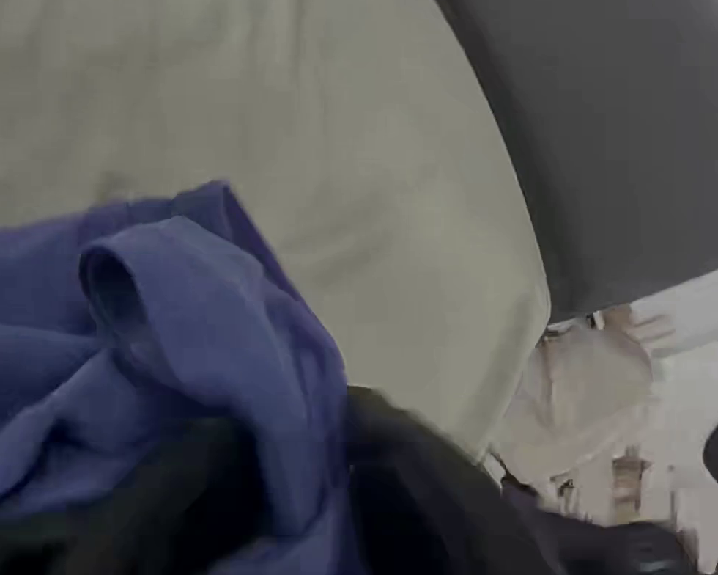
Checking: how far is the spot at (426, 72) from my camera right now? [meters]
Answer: Maybe 0.474 m.
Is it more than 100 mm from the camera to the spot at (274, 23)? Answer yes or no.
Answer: yes
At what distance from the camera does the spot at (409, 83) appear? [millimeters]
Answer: The spot at (409, 83) sits about 417 mm away.
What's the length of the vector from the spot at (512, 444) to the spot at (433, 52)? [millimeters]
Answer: Close to 659 mm.
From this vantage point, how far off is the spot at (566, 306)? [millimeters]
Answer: Around 689 mm.
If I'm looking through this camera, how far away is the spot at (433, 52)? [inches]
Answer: Looks like 20.7 in.
